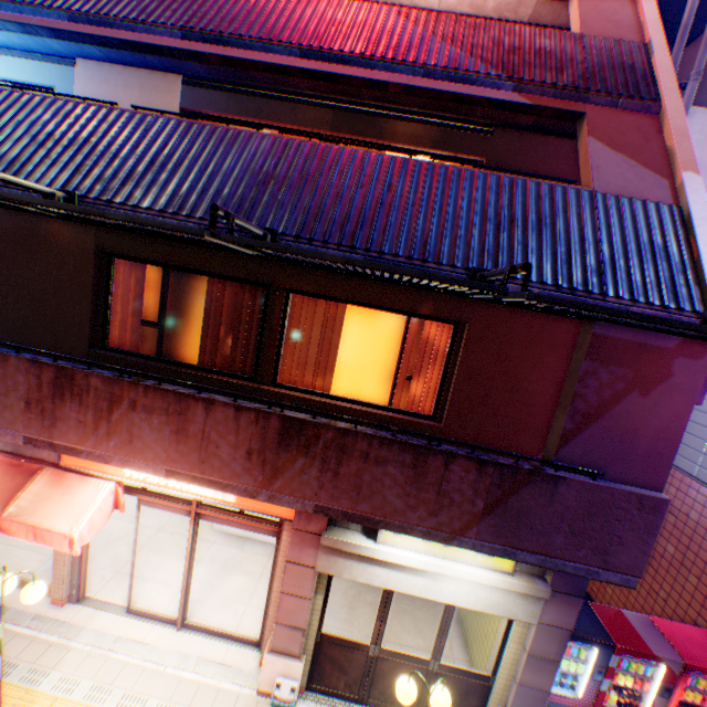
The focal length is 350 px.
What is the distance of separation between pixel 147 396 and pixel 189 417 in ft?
1.95

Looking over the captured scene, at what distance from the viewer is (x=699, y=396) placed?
397cm

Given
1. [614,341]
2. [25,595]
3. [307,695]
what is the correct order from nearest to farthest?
[614,341] → [25,595] → [307,695]

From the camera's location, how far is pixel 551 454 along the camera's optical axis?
4262 millimetres

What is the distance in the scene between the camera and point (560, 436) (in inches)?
165

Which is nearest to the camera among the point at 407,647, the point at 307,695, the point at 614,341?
the point at 614,341

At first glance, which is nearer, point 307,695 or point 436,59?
point 436,59

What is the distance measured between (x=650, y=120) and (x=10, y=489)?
1147cm

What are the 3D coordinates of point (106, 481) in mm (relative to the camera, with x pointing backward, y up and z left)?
(-5863, -2116, 4095)

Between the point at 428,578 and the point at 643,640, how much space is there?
4277 mm

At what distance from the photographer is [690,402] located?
3988mm

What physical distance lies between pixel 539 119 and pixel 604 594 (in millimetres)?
11453

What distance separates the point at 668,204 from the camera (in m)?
4.56

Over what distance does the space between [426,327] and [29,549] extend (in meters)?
10.1

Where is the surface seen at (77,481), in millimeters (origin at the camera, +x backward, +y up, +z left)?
(-5844, -2109, 4556)

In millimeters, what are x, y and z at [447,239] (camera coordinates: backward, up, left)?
(-4191, 1356, -1120)

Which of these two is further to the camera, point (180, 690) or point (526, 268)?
point (180, 690)

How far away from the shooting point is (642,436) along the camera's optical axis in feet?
13.4

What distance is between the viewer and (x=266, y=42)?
571cm

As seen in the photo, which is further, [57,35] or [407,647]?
[407,647]

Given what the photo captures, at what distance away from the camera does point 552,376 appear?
5.26 metres

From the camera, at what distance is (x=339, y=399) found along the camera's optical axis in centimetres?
575

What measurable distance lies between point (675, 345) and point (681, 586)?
22.7 ft
